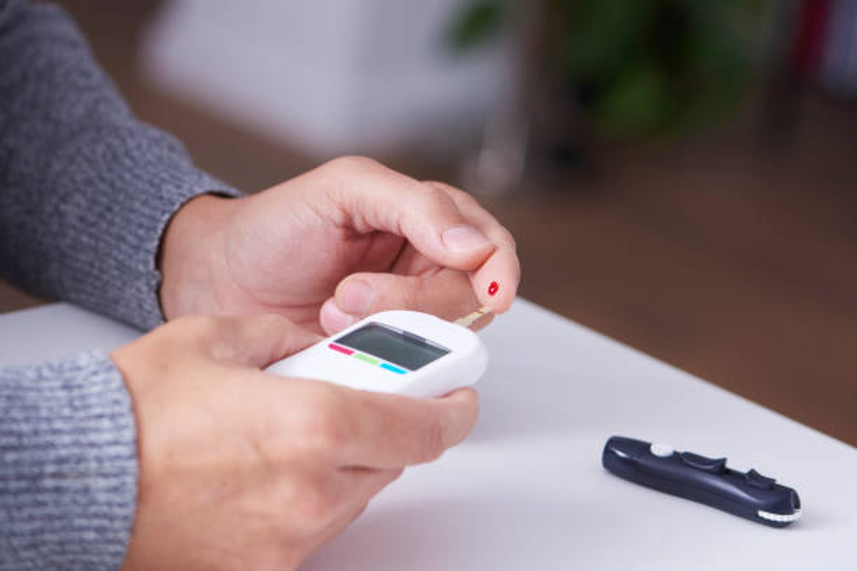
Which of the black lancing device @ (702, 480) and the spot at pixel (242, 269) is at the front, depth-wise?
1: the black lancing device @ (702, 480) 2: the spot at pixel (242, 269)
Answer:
1
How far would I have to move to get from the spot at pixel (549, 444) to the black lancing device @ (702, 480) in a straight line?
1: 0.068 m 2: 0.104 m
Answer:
1
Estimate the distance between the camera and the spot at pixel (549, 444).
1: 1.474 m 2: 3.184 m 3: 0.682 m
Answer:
3
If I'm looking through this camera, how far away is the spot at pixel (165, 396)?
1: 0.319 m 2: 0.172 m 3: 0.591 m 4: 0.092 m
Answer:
3
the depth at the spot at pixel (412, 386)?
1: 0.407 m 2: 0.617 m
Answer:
2
